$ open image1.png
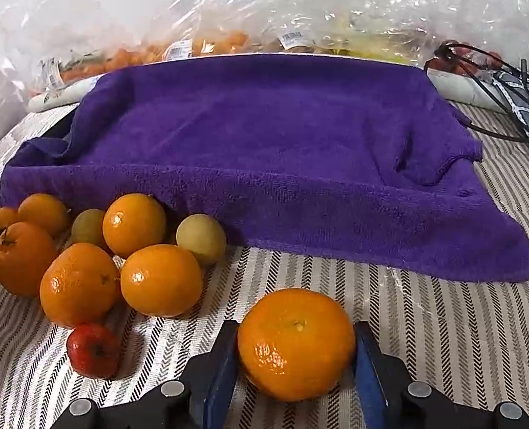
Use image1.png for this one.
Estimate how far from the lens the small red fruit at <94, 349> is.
about 107mm
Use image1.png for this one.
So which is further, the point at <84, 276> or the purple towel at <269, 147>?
the purple towel at <269, 147>
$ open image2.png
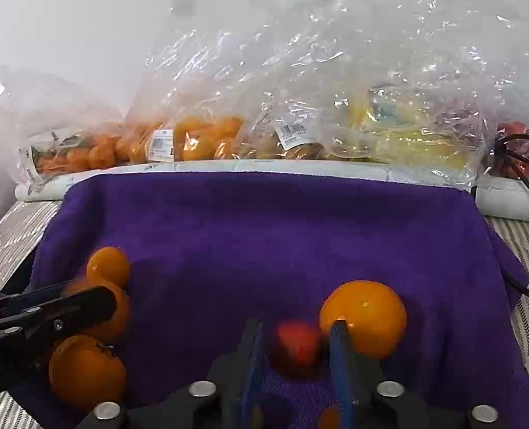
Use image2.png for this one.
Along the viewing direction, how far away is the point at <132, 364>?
about 158mm
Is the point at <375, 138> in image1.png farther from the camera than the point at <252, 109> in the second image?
nope
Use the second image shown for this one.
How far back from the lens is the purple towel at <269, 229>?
about 227mm
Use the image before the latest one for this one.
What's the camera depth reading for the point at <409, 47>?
about 266mm
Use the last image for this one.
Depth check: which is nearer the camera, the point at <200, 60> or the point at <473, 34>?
the point at <473, 34>
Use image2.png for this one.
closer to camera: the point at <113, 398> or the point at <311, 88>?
the point at <113, 398>
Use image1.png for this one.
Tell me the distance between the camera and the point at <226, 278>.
about 149mm
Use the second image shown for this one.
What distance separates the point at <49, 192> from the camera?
about 357mm
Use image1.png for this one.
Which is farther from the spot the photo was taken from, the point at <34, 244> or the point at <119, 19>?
the point at <119, 19>
